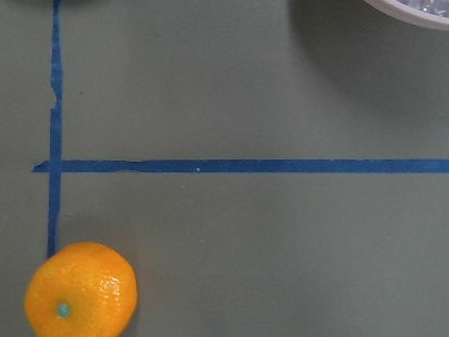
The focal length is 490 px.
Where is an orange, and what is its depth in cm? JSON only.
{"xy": [82, 292], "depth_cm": 32.1}
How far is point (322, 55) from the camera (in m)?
0.37
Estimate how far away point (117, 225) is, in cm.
37.9
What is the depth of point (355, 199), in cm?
35.9
